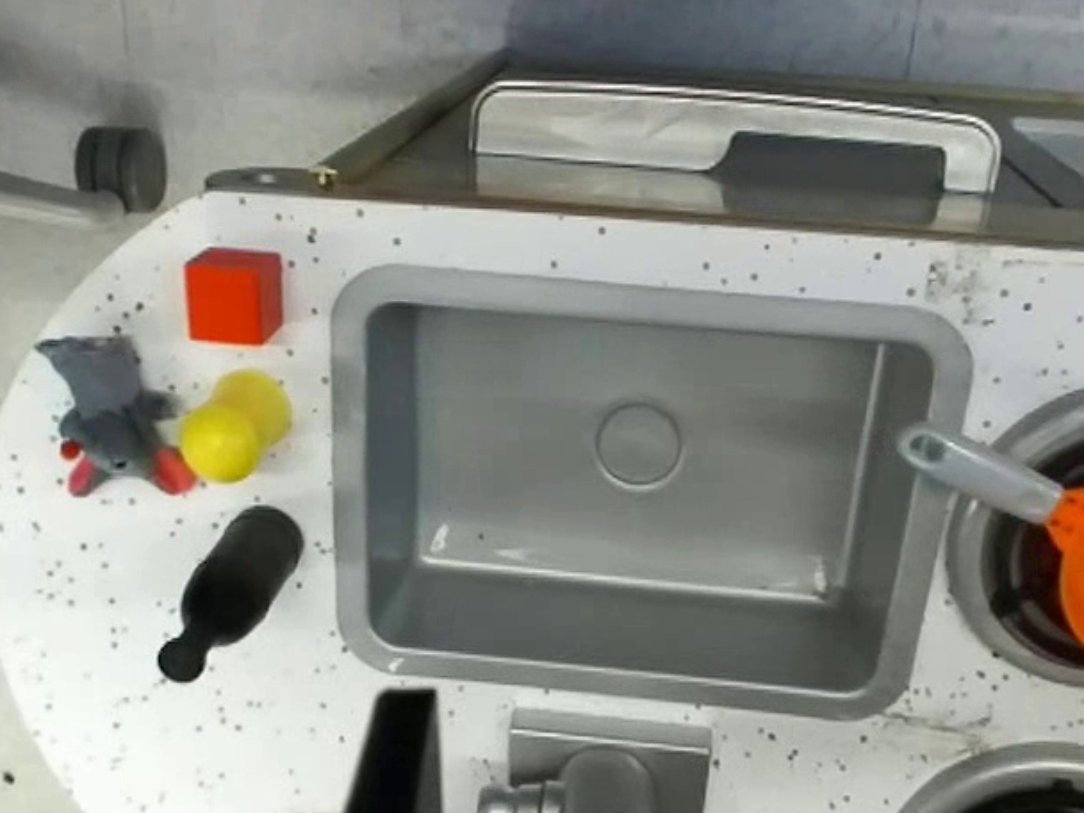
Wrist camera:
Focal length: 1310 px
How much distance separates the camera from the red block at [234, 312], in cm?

Looks like 49.3 centimetres.

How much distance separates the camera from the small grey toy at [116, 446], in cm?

Looks like 52.1 centimetres.

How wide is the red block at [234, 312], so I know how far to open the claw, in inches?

The red block at [234, 312]: about 1.4 inches.

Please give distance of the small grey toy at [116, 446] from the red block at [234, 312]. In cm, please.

~7.7 centimetres

